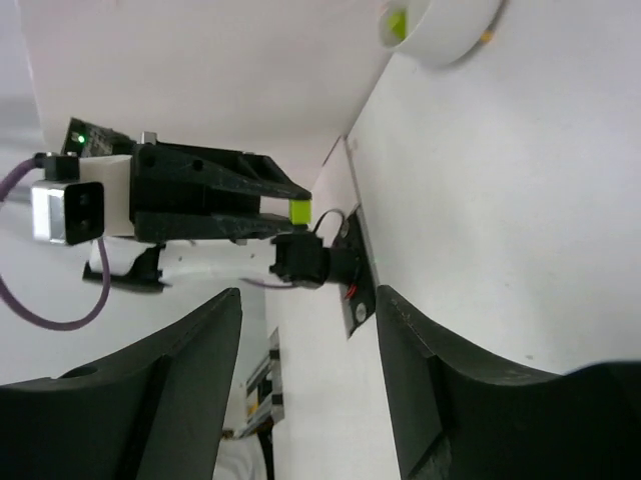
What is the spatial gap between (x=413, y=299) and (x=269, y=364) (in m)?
0.62

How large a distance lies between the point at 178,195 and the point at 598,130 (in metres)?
0.33

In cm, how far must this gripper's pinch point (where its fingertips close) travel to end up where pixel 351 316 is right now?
54.5

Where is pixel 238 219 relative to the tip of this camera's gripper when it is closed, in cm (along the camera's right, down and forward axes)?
(-5.4, -3.6, 13.3)

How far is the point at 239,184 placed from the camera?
0.916ft

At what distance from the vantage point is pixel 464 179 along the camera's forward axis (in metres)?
0.46

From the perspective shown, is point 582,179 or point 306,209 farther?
point 582,179

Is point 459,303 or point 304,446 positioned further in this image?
point 304,446

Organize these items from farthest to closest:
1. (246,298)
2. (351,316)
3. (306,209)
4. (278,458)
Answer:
(246,298), (278,458), (351,316), (306,209)

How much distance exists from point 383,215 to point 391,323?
0.52m

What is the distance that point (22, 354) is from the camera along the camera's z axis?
997mm

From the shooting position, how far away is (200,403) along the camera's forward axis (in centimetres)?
9.9

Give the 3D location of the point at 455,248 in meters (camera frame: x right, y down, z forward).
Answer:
(0.155, 0.007, 0.461)

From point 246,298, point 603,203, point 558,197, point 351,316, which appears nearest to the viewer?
point 603,203

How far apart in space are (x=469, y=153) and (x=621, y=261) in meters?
0.21

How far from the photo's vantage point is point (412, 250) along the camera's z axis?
544 mm

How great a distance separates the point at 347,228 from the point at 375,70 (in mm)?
286

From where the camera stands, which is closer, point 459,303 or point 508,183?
point 508,183

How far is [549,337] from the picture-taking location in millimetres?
336

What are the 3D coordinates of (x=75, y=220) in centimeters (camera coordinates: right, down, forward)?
(-16.0, -1.5, 25.5)

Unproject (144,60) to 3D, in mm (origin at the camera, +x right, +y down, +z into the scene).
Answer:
(-288, -296, 635)

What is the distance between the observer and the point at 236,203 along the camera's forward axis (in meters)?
0.29

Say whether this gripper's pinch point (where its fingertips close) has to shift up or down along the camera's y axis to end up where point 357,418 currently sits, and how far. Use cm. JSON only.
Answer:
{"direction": "down", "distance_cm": 25.8}

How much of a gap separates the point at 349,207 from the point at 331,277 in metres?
0.15

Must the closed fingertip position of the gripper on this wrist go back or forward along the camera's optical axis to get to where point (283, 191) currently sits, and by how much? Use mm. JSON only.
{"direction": "forward", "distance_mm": 125}

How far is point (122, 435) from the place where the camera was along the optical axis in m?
0.06

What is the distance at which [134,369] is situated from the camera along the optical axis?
0.244 feet
